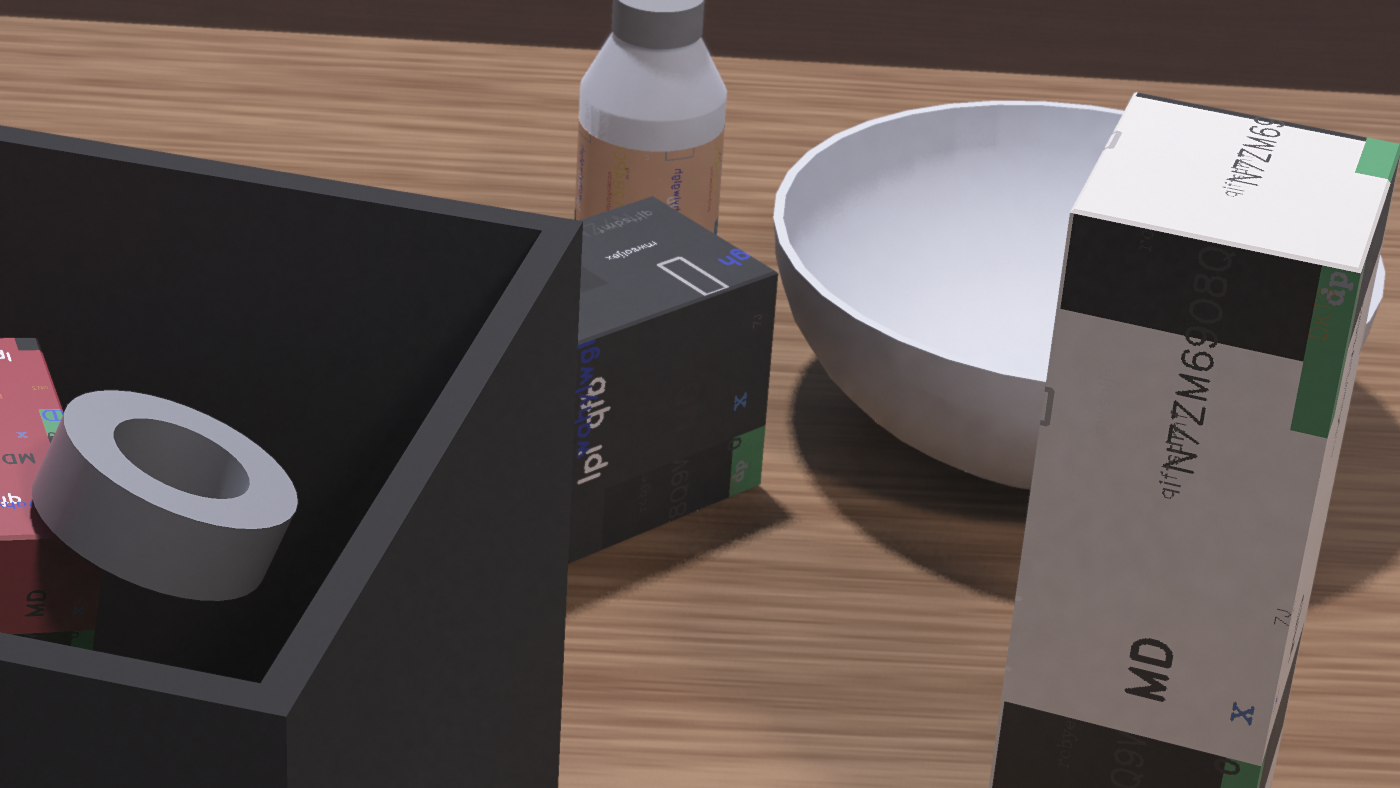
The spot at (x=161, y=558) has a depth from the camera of sixty-two centimetres.
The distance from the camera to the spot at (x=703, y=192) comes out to ninety-seven centimetres.
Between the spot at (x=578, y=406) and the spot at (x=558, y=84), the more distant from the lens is the spot at (x=558, y=84).
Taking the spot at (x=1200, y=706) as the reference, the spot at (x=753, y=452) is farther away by twenty centimetres.
